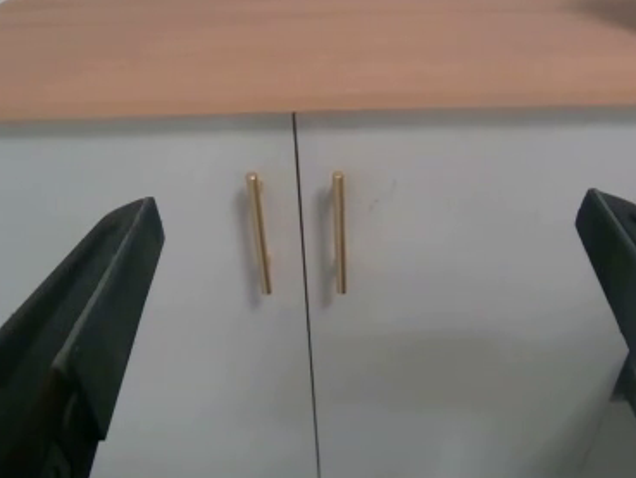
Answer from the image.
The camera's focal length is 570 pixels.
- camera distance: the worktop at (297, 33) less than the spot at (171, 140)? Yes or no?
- no
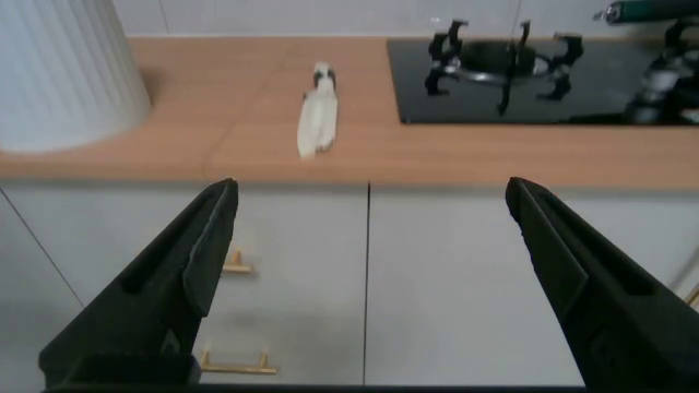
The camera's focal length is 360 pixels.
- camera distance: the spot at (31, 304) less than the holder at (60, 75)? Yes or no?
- no
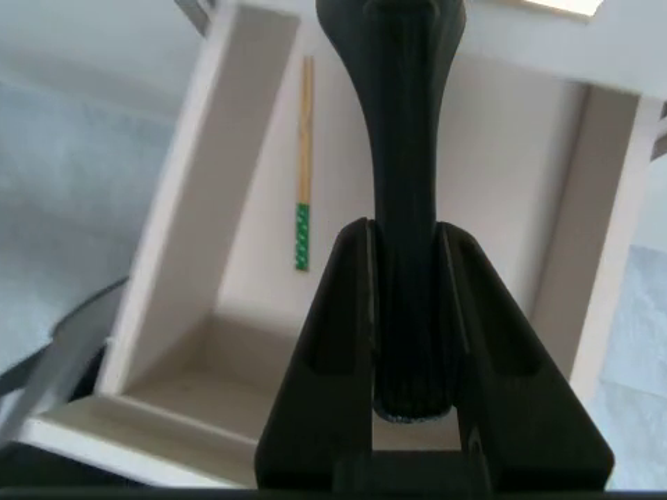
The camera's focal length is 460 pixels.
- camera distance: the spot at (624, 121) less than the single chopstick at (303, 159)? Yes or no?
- yes
